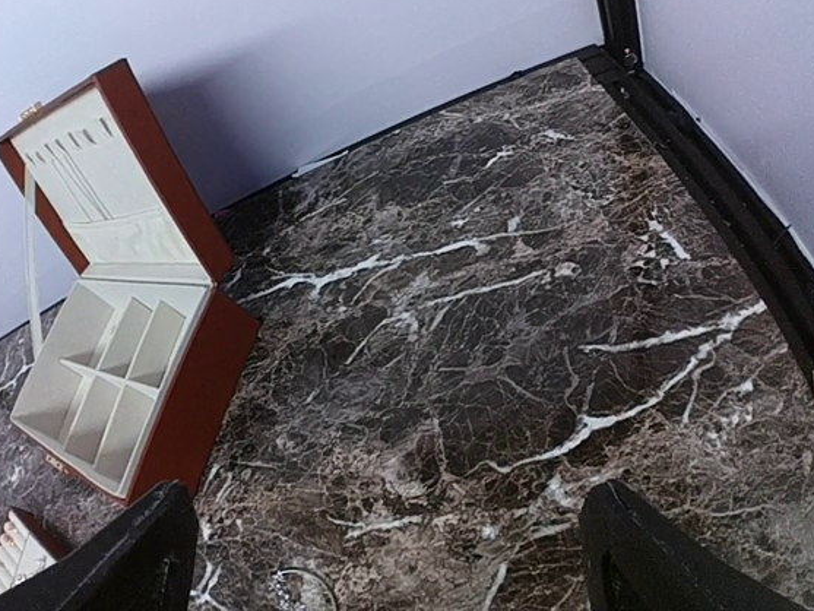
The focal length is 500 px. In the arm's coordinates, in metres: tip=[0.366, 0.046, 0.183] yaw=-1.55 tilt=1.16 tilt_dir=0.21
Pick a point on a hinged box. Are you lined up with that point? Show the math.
Hinged box: at (129, 388)
Going straight down, the gripper lands at: (525, 558)
Error right in the picture: about -0.295 m
Error up in the picture: about 0.131 m
Picture right, in the arm's axes = (cos(yaw), sin(yaw)) = (cos(-1.55), sin(-1.55)) = (0.021, -1.000)
Picture up, in the arm's axes = (-sin(yaw), cos(yaw)) = (1.000, 0.021)
Move = error right * picture right + error up * picture up = -0.295 * (0.021, -1.000) + 0.131 * (1.000, 0.021) = (0.125, 0.298) m
Target = tip + move = (0.366, 0.046) + (0.125, 0.298) = (0.491, 0.344) m
Distance to move = sqrt(0.125^2 + 0.298^2) = 0.323 m
Lined up (within 0.02 m)? 0.323 >= 0.02, so no
